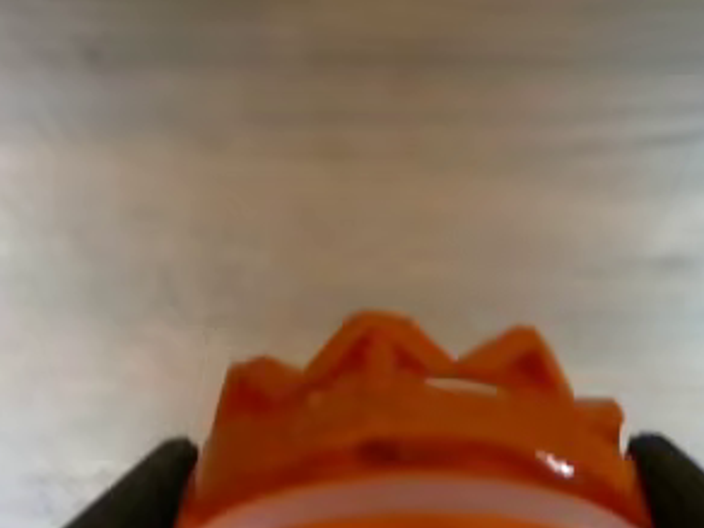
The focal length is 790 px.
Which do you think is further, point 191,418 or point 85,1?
point 191,418

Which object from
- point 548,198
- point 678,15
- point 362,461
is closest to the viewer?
point 362,461

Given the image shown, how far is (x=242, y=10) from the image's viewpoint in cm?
13.0

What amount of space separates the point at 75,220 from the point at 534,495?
0.120 m

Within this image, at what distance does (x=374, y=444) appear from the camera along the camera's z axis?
0.072 metres

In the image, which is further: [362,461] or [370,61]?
[370,61]

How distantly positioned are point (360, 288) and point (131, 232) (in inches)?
1.89

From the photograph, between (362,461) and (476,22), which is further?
(476,22)

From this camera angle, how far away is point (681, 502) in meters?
0.074

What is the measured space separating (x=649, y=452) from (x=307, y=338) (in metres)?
0.103

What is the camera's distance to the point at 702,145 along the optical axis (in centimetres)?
14.0

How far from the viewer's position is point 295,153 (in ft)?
0.485

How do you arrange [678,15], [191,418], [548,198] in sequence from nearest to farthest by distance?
[678,15] → [548,198] → [191,418]

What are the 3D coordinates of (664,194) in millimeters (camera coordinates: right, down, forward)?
(61, -14, 148)

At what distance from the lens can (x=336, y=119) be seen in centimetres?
14.3

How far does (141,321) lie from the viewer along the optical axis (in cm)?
17.9

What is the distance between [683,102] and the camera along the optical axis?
5.30 inches

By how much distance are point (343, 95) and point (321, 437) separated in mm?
80

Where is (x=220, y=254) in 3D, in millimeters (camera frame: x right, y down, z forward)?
(-27, -2, 165)

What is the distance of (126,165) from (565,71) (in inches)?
3.30

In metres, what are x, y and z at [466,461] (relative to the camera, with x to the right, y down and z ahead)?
(0.011, 0.018, 0.072)

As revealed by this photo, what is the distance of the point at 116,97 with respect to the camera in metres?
0.143
